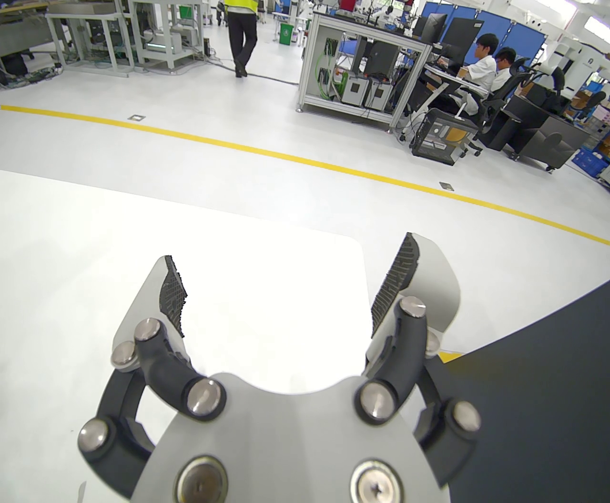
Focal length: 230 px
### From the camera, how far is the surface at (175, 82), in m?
2.762 m

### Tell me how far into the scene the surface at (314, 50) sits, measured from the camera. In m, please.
2.236 m

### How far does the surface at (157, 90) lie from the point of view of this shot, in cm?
253.5 cm

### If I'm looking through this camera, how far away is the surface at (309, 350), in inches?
11.9 in

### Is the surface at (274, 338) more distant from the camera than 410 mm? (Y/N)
N

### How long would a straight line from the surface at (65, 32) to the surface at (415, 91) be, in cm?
552.5 cm

